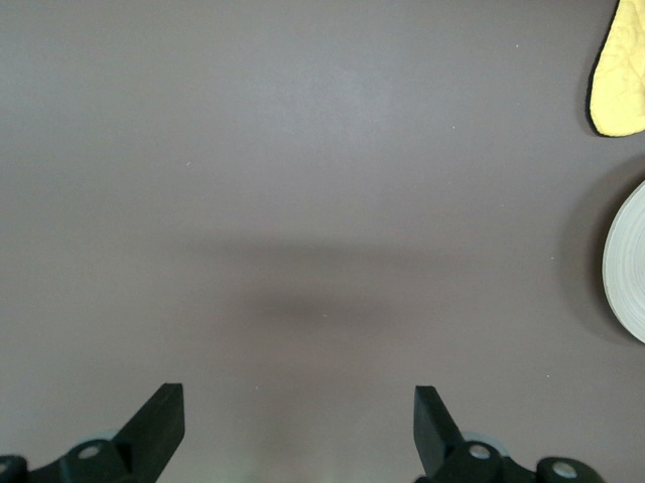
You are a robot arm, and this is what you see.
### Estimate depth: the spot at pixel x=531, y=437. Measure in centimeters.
It's 63.1 cm away.

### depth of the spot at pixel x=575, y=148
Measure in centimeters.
Around 53.6 cm.

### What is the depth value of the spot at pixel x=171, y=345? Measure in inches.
The camera is 23.8 in from the spot at pixel x=171, y=345.

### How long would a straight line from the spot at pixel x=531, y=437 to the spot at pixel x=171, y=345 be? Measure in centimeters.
roughly 59.7 cm

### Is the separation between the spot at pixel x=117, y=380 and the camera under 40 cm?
no

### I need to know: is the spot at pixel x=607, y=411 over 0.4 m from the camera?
yes

